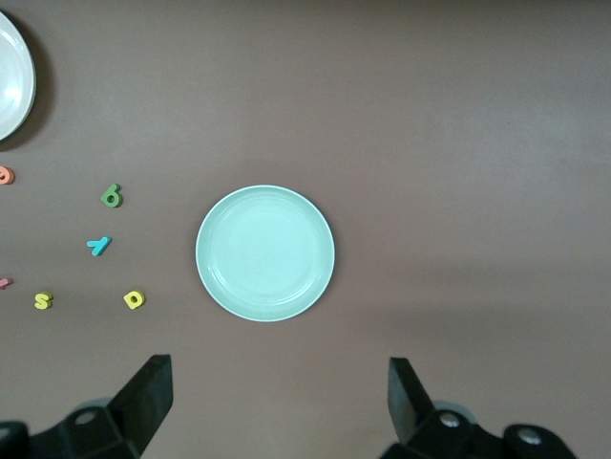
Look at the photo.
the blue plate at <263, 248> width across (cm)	19.7
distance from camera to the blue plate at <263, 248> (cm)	54.7
